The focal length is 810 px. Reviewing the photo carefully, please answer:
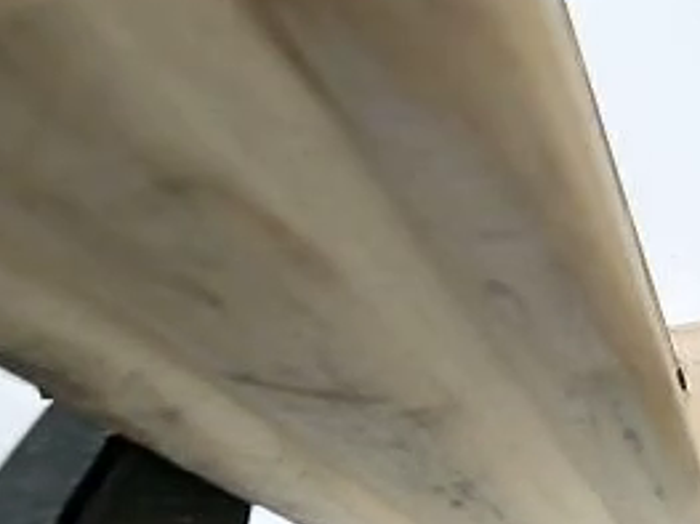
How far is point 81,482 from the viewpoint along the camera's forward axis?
67 millimetres

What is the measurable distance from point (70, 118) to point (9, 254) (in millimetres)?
11

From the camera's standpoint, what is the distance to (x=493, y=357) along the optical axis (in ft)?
0.19

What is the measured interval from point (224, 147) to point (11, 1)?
11 millimetres

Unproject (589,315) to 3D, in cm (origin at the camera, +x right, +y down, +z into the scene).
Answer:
(1.7, 0.4, 5.7)

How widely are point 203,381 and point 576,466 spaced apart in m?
0.04

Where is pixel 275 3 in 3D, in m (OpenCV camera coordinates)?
(-0.003, -0.012, 0.039)

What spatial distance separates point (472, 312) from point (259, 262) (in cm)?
1.5

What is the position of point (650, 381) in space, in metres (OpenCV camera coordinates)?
(0.025, 0.010, 0.065)

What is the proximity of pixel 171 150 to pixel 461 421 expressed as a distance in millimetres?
32

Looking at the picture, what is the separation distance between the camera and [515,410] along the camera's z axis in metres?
0.06

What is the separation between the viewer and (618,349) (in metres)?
0.06

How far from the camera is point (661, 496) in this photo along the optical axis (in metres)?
0.08

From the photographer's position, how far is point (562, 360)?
0.06 m

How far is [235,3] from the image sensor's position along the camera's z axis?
1.54 inches

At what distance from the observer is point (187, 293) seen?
0.05 metres

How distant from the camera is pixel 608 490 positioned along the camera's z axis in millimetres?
77

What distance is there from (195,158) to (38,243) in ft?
0.04
